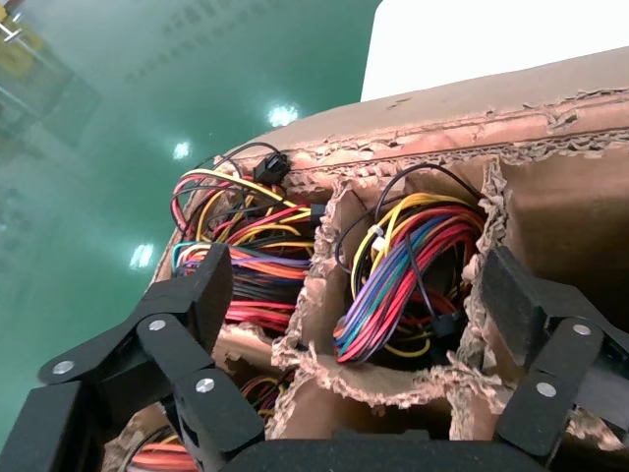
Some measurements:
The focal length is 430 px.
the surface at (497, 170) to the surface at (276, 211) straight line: 0.114 meters
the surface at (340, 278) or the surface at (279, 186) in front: The surface at (340, 278)
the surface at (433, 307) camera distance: 0.191 meters
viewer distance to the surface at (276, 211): 0.233 meters
